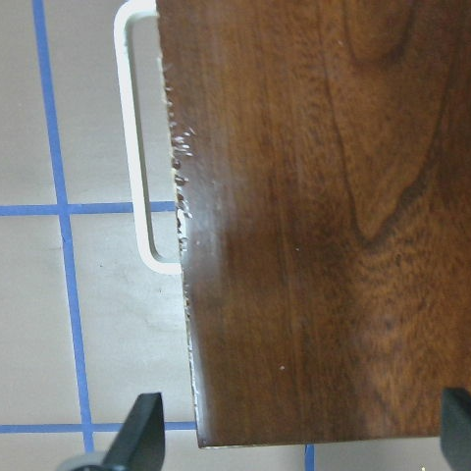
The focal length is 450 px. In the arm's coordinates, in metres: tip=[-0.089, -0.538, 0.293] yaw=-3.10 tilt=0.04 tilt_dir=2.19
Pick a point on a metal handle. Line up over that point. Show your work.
Metal handle: at (155, 260)
Where the gripper would land: (284, 320)
Error right in the picture: about -0.080 m
Error up in the picture: about 0.025 m
Picture right, in the arm's axes = (cos(yaw), sin(yaw)) = (cos(-3.10), sin(-3.10)) = (-0.999, -0.042)
Picture up, in the arm's axes = (-sin(yaw), cos(yaw)) = (0.042, -0.999)
Move = error right * picture right + error up * picture up = -0.080 * (-0.999, -0.042) + 0.025 * (0.042, -0.999) = (0.081, -0.022) m
New position = tip + move = (-0.089, -0.538) + (0.081, -0.022) = (-0.008, -0.560) m
Length of the move = sqrt(0.081^2 + (-0.022)^2) = 0.084 m
Lined up before the move (within 0.02 m)? 0.084 >= 0.02, so no
